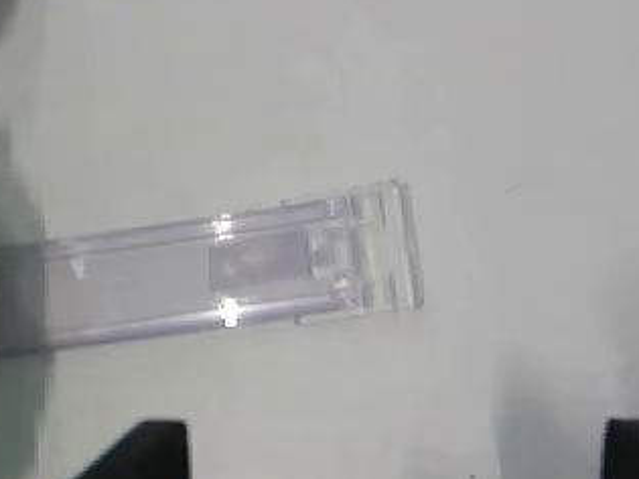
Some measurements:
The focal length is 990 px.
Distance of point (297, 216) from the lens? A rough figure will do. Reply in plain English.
The camera is 301 millimeters from point (297, 216).
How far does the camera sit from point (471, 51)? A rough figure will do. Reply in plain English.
Roughly 303 millimeters from the viewpoint.
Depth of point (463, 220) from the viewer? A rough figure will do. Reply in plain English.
It's 292 millimeters away.
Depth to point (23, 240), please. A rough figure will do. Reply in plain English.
About 316 millimeters from the camera.
